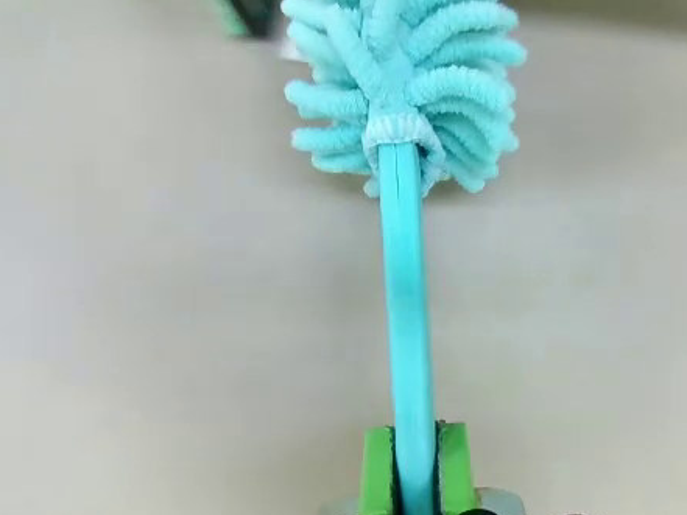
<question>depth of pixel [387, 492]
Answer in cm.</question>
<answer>I'd estimate 11.7 cm.</answer>
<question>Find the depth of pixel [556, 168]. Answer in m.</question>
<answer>Around 0.233 m.</answer>
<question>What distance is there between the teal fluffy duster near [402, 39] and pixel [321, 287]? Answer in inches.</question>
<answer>Roughly 4.9 in in a straight line.</answer>
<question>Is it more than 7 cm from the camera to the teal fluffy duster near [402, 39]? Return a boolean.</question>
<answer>true</answer>
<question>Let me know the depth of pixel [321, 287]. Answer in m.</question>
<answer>0.241 m.</answer>
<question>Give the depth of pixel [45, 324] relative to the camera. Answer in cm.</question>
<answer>Pixel [45, 324] sits about 25.7 cm away.</answer>
